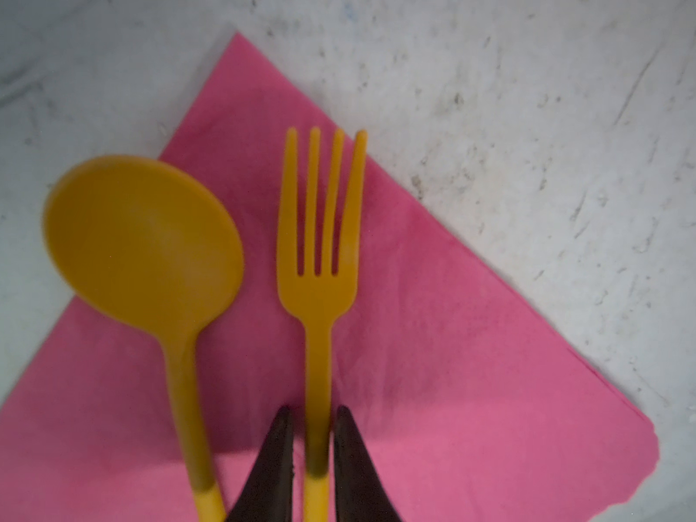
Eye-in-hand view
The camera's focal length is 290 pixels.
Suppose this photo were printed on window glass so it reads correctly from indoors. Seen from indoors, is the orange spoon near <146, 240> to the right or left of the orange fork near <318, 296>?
left

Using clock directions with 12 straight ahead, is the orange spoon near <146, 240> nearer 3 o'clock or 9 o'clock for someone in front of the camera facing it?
3 o'clock

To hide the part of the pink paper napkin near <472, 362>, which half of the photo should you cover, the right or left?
right

